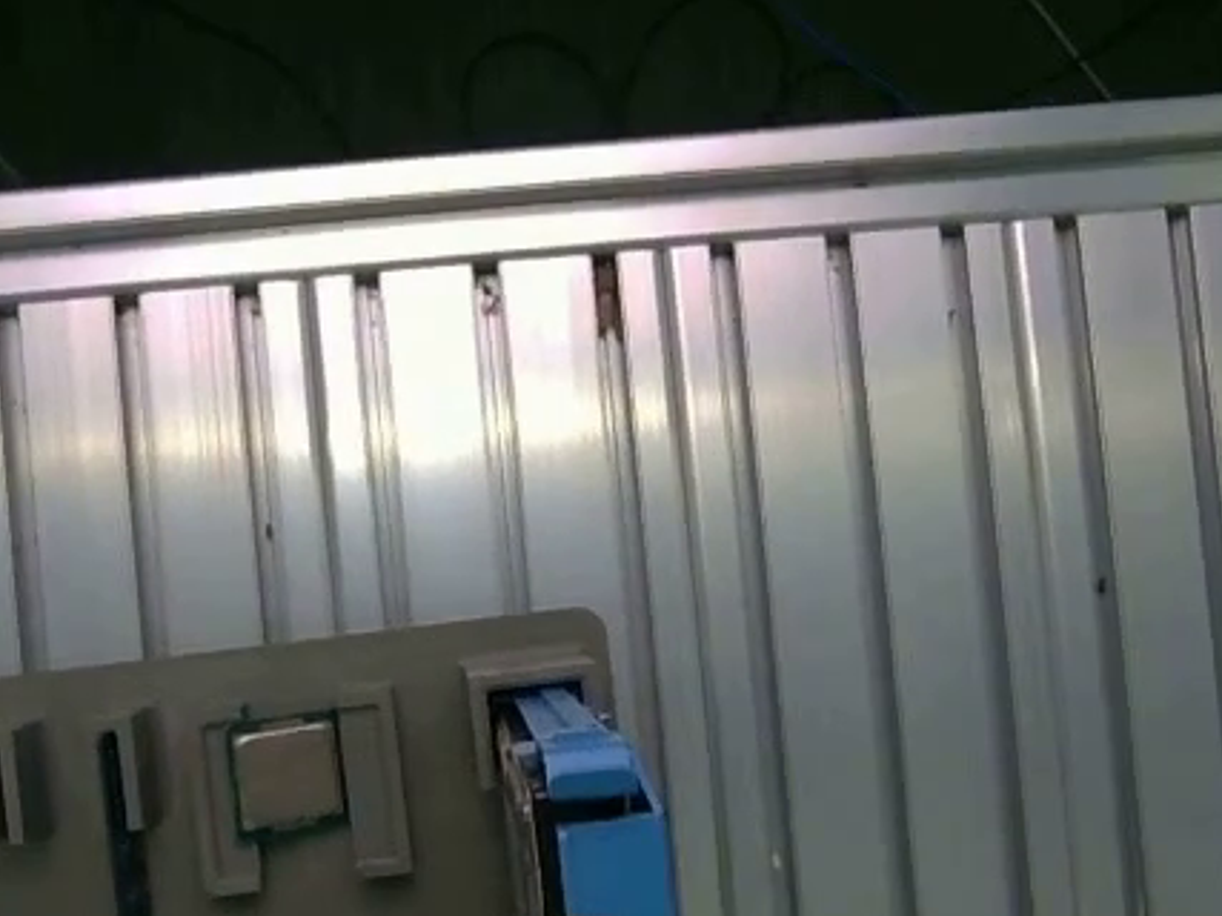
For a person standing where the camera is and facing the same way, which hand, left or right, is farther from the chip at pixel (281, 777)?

right

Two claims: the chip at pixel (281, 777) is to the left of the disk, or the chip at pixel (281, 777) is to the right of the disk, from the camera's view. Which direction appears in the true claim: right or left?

left

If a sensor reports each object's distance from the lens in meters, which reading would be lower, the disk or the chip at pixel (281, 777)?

the disk

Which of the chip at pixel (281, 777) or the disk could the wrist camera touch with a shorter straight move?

the disk

